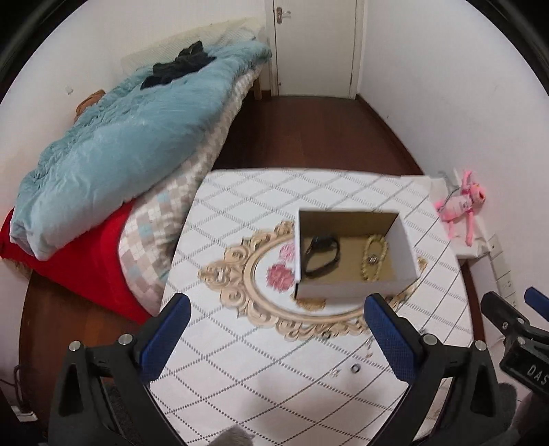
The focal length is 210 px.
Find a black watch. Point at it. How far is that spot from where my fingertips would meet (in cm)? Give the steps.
Where the fingertips would meet: at (275, 288), depth ≈ 13.1 cm
Black watch: at (323, 243), depth ≈ 33.3 cm
Forward = object depth − fingertip depth = 33.3 − 13.1 = 20.2 cm
Right of the fingertips ≈ 7.5 cm
Down from the fingertips ≈ -1.8 cm
Total distance = √(forward² + right² + down²) = √(20.2² + 7.5² + (-1.8)²) = 21.6 cm
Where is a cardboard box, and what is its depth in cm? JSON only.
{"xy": [351, 226], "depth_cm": 33.6}
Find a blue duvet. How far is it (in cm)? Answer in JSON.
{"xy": [128, 140], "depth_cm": 34.1}
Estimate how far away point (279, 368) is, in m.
0.246
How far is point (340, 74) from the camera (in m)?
1.640
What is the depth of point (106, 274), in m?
0.328
